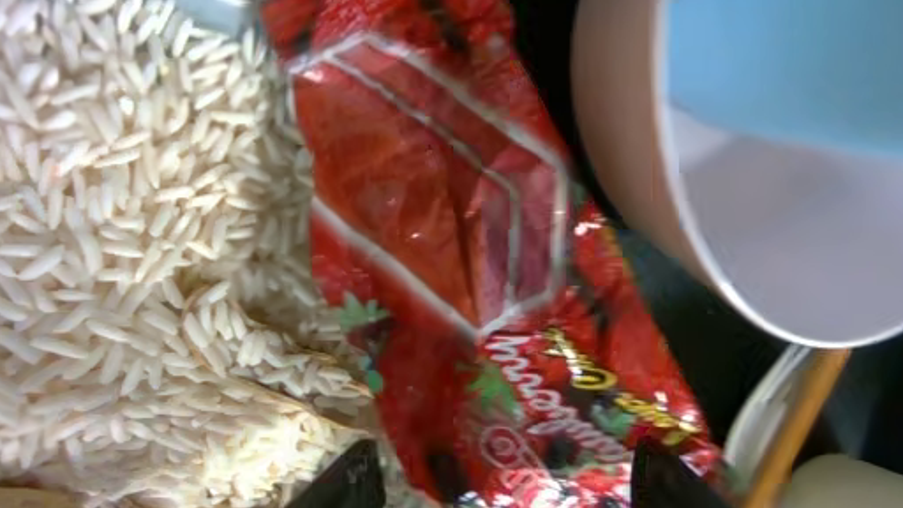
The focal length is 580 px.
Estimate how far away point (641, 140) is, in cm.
9.7
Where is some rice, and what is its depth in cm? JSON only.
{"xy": [89, 212], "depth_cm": 8.6}
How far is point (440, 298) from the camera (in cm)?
10.1
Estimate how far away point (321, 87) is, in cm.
9.8
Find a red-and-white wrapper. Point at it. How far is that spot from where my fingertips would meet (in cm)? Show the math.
Where the fingertips would meet: pixel (505, 469), depth ≈ 9.5 cm
Red-and-white wrapper: pixel (473, 265), depth ≈ 10.1 cm
Forward = object depth − fingertip depth = 10.1 − 9.5 = 0.6 cm
Right of the fingertips ≈ -0.6 cm
Down from the fingertips ≈ -3.4 cm
Total distance = √(forward² + right² + down²) = √(0.6² + (-0.6)² + (-3.4)²) = 3.5 cm
